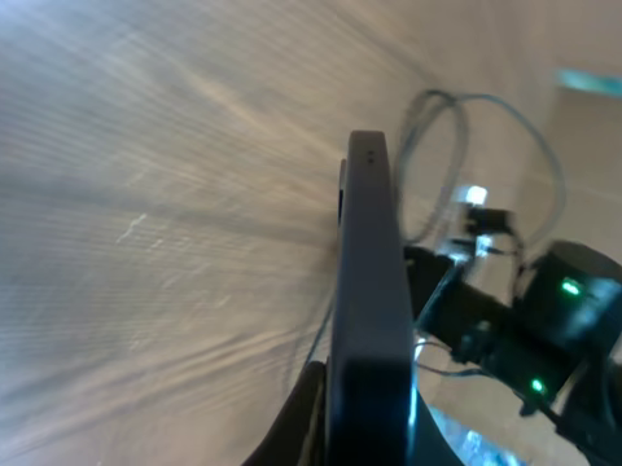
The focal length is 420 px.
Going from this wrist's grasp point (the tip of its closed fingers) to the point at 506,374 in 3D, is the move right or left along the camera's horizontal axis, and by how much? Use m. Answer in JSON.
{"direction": "right", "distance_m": 0.148}

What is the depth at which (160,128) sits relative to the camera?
0.725ft

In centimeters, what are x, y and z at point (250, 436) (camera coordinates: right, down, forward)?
(-5.6, 19.1, 39.6)

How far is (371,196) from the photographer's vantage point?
98mm

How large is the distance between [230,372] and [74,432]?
0.379 feet

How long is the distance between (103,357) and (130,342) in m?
0.016

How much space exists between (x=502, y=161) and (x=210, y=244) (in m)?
0.634

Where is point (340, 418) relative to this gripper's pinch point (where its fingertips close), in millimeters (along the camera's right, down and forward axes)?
(-1, -7, -34)

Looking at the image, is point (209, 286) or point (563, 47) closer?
point (209, 286)

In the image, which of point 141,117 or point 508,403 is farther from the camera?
point 508,403

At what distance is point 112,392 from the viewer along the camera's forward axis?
0.841 ft

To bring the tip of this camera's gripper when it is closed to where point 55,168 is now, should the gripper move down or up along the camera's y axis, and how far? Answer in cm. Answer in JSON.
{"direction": "up", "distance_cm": 6.2}

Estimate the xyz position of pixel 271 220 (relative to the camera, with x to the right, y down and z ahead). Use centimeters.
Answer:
(-2.8, -0.9, 31.2)

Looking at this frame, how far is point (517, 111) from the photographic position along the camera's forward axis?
2.333 ft

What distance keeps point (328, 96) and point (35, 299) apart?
8.76 inches

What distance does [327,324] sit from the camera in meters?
0.436

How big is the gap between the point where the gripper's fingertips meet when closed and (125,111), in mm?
170

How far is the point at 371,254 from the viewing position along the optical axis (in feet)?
0.260

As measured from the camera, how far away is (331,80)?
1.014 feet

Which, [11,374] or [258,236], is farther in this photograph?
[258,236]

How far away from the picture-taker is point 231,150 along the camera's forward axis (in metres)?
0.261

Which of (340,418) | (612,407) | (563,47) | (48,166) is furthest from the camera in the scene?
(563,47)

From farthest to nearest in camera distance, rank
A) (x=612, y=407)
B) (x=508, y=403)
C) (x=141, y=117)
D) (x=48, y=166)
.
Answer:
(x=508, y=403), (x=612, y=407), (x=141, y=117), (x=48, y=166)

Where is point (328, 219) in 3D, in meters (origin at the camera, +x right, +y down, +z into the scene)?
(0.016, -0.012, 0.370)

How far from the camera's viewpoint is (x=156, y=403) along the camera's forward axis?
0.944ft

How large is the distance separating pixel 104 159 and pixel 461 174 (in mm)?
506

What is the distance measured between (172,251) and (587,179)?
0.927 metres
